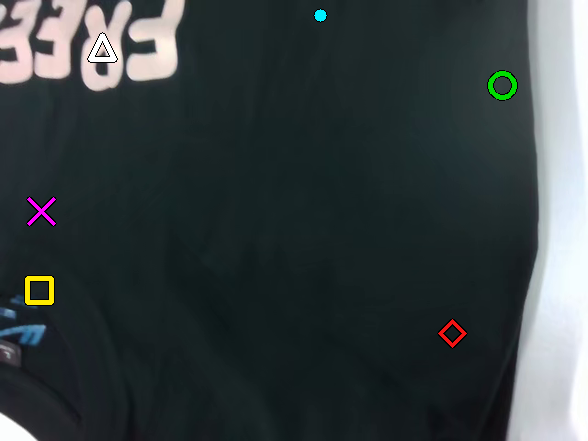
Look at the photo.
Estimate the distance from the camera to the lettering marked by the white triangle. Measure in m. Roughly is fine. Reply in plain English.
Relative to the camera, the lettering marked by the white triangle sits at a depth of 0.31 m.
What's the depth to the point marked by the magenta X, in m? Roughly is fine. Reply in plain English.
The distance from the camera to the point marked by the magenta X comes out to 0.31 m.
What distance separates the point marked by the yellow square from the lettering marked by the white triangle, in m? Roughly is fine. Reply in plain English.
The lettering marked by the white triangle lies at a distance from the point marked by the yellow square of about 0.14 m.
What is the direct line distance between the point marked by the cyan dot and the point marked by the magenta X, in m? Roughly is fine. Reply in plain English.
The point marked by the cyan dot and the point marked by the magenta X are 0.19 m apart.
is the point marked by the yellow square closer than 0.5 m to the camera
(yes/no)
Yes
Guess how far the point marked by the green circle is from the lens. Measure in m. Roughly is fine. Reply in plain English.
The point marked by the green circle sits 0.20 m from the camera.
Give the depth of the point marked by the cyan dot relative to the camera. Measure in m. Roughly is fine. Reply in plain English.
The depth of the point marked by the cyan dot is 0.24 m.
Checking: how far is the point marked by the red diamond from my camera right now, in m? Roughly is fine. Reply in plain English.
Along the camera's viewing axis, the point marked by the red diamond is 0.20 m out.
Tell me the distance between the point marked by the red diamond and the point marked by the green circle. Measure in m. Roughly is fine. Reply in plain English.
In the real scene, the point marked by the red diamond and the point marked by the green circle are separated by 0.09 m, point to point.
